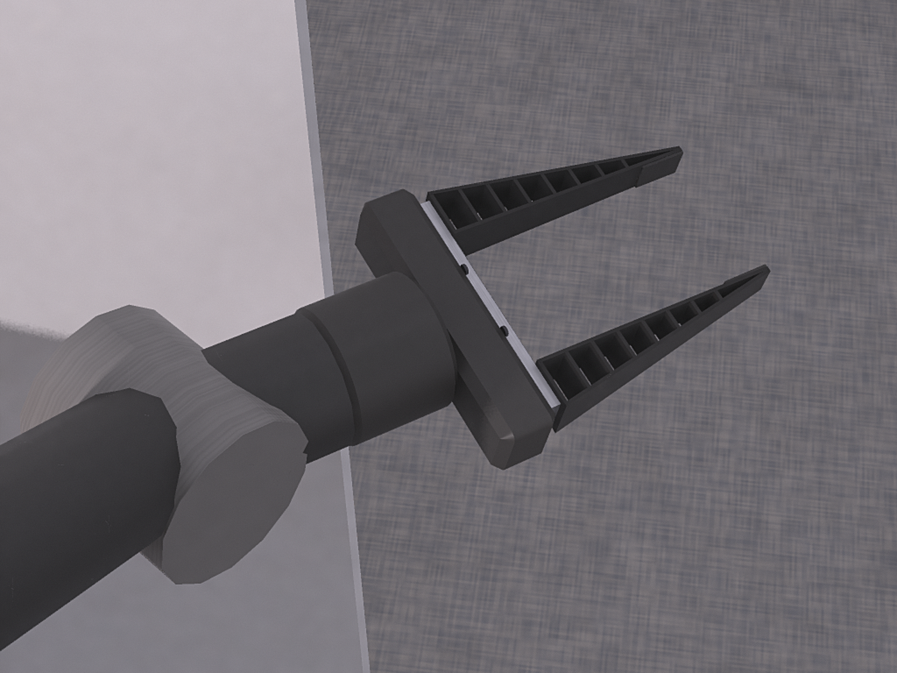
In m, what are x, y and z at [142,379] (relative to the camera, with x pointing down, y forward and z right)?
(0.016, 0.694, -0.118)

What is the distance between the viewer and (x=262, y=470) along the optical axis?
0.70 m

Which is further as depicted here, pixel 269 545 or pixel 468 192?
pixel 269 545

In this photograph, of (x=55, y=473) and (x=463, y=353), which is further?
(x=463, y=353)

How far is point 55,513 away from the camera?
600 mm

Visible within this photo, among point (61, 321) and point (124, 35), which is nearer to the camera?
point (124, 35)

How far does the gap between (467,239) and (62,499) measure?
9.89 inches

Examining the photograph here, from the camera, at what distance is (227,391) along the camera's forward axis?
0.70 m

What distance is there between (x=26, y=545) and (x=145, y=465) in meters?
0.08

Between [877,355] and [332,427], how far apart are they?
130.5 cm

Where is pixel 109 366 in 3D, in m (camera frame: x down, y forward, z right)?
(0.012, 0.697, -0.131)

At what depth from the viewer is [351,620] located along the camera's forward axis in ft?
4.00

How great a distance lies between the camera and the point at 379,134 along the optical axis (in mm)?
2132

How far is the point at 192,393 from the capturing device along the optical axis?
68.9 cm

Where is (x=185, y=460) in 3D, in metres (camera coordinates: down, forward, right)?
(0.046, 0.673, -0.098)

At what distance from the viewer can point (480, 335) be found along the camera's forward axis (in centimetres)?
75.2

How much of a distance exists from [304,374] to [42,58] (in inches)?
8.85

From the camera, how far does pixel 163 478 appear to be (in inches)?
26.00

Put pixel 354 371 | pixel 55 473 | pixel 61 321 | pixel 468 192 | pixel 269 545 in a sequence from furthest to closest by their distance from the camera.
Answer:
1. pixel 269 545
2. pixel 61 321
3. pixel 468 192
4. pixel 354 371
5. pixel 55 473

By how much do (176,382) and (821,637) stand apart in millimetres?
1160

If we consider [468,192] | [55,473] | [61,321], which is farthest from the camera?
[61,321]

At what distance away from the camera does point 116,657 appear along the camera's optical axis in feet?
4.31

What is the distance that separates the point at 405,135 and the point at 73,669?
955 millimetres
